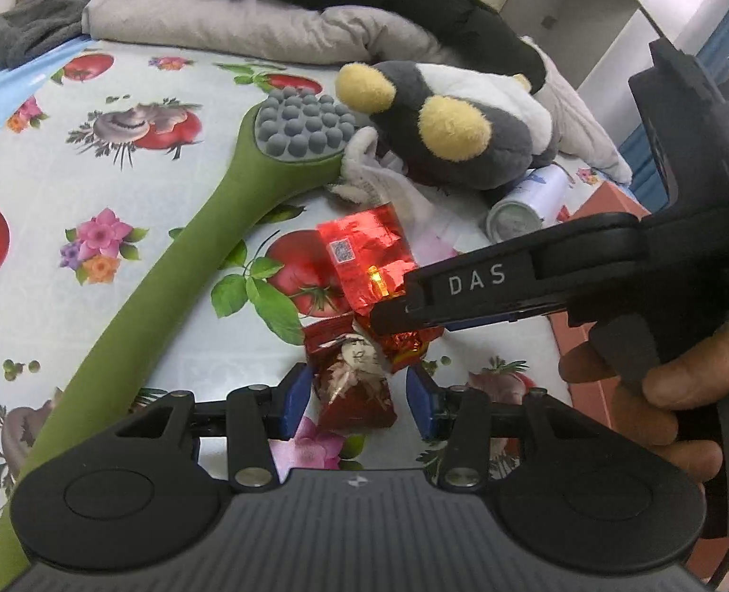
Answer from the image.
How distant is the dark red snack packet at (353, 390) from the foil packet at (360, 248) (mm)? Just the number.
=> 93
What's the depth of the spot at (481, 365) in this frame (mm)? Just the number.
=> 242
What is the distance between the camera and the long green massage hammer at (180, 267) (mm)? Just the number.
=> 168
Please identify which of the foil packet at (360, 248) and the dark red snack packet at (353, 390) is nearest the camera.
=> dark red snack packet
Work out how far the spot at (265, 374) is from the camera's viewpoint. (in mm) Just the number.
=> 181
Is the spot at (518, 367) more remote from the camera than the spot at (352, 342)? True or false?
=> true
